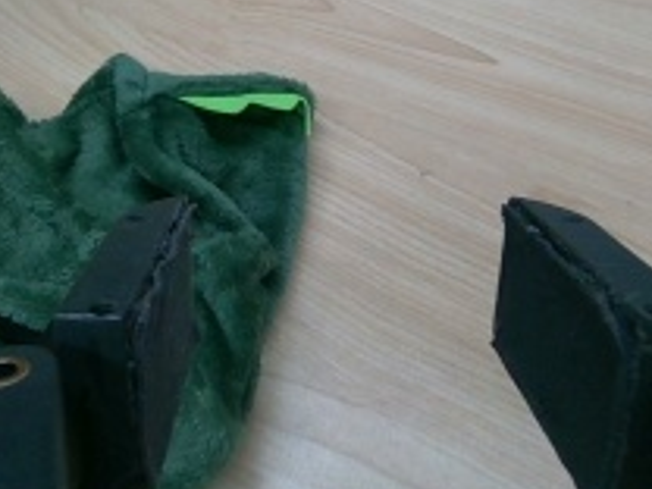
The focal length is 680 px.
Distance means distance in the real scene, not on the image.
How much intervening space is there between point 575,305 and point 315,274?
0.130m

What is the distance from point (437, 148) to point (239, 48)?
9.2cm

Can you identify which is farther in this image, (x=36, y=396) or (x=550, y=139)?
(x=550, y=139)

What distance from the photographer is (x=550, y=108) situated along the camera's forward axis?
0.800ft

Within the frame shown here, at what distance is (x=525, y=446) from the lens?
0.177 m

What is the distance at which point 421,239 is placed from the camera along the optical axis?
0.213 meters

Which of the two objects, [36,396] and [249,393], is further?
[249,393]

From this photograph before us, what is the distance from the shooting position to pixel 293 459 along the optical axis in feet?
0.580

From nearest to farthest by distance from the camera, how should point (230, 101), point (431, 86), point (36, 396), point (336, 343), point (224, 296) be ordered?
point (36, 396)
point (224, 296)
point (336, 343)
point (230, 101)
point (431, 86)

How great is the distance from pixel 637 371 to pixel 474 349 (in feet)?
0.400

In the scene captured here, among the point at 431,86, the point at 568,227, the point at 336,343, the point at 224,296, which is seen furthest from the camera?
the point at 431,86

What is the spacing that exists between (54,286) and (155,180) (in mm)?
43

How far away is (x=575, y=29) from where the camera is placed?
0.877 ft

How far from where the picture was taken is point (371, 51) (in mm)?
264

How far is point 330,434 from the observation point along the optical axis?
0.592 ft

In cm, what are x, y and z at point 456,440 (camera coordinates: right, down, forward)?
(3.3, 5.0, 17.9)

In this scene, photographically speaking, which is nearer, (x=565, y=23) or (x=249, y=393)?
(x=249, y=393)

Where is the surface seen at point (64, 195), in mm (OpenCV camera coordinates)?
(-82, -15, 208)

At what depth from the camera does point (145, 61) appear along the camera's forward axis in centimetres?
26.6

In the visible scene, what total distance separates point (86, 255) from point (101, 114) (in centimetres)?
7.1

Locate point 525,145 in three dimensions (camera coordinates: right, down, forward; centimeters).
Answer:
(6.7, -3.4, 23.4)

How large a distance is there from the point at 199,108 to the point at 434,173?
0.264ft

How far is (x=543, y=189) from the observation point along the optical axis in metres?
0.223
